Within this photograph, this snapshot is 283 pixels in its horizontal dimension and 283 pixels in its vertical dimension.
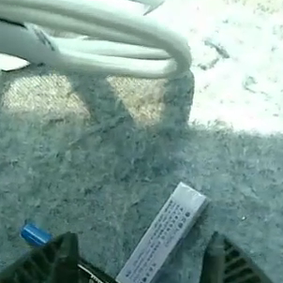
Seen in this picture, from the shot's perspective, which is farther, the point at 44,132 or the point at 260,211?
the point at 44,132

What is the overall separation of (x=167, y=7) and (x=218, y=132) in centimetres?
8.1

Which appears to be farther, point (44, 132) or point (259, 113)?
point (44, 132)

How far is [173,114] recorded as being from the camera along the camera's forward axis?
23.7 centimetres

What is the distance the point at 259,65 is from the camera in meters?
0.232

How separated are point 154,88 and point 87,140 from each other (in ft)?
0.159

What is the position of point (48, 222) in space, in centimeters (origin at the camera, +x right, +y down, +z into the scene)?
(-5.4, 4.7, 23.9)

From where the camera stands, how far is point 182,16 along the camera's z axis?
24.9 cm

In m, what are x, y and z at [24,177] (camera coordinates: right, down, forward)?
(-0.070, 0.022, 0.248)

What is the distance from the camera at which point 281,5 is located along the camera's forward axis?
0.778ft

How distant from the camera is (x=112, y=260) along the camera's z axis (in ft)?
0.742

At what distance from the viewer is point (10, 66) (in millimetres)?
267

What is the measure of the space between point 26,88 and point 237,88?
12.6 cm

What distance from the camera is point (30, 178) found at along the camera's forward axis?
0.247 metres

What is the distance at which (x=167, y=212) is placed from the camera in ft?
0.706

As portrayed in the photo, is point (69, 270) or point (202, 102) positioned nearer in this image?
point (69, 270)

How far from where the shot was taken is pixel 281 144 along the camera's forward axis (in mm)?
220

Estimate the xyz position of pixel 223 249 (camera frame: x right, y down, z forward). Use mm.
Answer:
(23, 30, 118)

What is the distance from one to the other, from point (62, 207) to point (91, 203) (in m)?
0.018

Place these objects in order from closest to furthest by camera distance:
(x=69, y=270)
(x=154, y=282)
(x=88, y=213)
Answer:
(x=69, y=270) < (x=154, y=282) < (x=88, y=213)

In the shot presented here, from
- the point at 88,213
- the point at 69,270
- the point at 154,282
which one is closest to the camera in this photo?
the point at 69,270

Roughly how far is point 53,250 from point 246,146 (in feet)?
0.448

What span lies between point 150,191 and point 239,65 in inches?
3.25
